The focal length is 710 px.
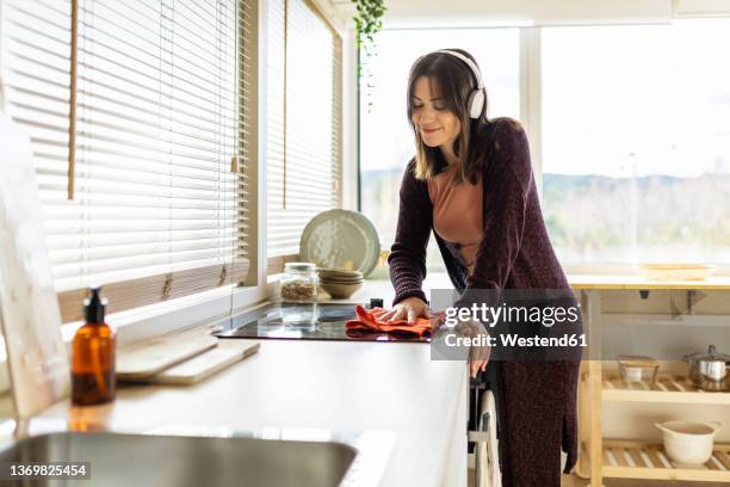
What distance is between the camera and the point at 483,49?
343cm

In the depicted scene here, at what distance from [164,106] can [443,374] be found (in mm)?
860

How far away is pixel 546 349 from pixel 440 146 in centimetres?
62

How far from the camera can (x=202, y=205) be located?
1825 mm

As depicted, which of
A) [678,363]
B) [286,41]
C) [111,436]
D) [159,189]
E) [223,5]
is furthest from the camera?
[678,363]

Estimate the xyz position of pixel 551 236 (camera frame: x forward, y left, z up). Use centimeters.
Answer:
(336, -88, 3)

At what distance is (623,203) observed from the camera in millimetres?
3363

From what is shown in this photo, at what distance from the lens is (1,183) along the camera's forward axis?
0.96m

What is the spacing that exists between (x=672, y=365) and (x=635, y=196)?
0.80 meters

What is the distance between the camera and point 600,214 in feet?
11.0

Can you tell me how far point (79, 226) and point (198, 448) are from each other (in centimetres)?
60

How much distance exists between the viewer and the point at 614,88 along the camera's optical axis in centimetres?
337

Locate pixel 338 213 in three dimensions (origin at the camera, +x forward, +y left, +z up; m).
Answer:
(2.66, 0.10, 0.11)

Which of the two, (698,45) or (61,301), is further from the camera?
(698,45)

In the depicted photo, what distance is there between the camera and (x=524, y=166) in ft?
5.78

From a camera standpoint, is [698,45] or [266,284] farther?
[698,45]

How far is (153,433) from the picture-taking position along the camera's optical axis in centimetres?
87

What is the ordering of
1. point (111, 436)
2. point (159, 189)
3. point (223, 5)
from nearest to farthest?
point (111, 436)
point (159, 189)
point (223, 5)

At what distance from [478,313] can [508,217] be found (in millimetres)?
260

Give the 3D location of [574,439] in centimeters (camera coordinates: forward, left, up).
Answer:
(194, -57, -54)

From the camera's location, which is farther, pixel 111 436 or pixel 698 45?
pixel 698 45

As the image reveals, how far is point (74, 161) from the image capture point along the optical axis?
1.26 metres
